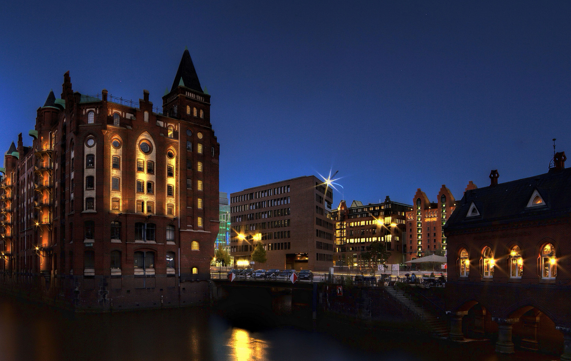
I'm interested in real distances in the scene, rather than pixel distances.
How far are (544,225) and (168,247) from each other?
47510 millimetres

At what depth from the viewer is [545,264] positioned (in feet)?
107

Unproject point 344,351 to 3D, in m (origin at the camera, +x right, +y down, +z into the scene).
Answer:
(4.66, 13.81, 35.61)

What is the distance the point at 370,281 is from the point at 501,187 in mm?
15362

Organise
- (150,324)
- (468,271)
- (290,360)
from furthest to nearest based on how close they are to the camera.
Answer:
1. (150,324)
2. (468,271)
3. (290,360)

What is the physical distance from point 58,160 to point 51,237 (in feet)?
39.8

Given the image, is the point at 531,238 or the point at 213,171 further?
the point at 213,171

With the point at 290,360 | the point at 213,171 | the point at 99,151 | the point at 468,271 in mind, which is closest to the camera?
the point at 290,360

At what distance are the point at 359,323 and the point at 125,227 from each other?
33.2 meters

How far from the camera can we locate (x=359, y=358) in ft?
108

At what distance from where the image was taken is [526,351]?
1385 inches

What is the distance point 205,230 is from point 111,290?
56.9ft

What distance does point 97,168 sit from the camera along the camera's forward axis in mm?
58249

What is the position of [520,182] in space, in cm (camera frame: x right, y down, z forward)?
(1887, 23, 3738)

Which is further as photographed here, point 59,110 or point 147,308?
point 59,110

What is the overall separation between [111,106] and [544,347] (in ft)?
184

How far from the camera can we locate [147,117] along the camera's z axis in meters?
63.8

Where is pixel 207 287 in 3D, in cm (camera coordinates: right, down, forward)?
(-1234, 1667, 6764)

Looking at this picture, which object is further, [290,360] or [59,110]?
[59,110]

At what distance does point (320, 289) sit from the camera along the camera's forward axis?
54231 millimetres

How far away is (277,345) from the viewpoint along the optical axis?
38214 mm

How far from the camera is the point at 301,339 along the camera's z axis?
1632 inches

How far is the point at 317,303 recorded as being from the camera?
179 ft
